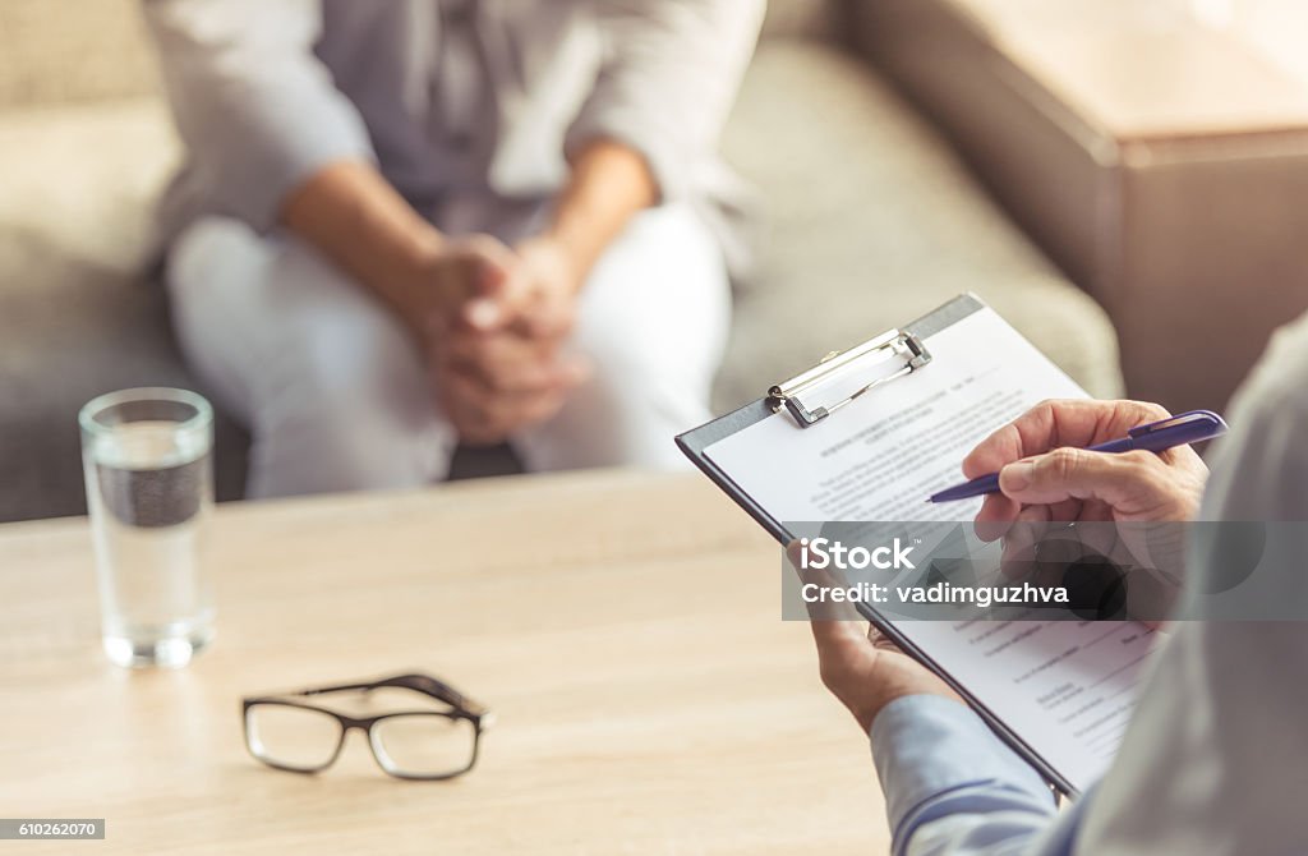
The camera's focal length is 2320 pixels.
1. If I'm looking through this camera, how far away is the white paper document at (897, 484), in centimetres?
121 cm
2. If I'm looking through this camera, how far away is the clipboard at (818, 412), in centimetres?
122 cm
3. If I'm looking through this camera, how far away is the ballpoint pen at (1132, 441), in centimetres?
117 cm
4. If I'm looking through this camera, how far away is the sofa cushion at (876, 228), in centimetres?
238 cm
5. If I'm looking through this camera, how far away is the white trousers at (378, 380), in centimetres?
201 cm
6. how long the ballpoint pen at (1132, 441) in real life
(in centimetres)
15 cm
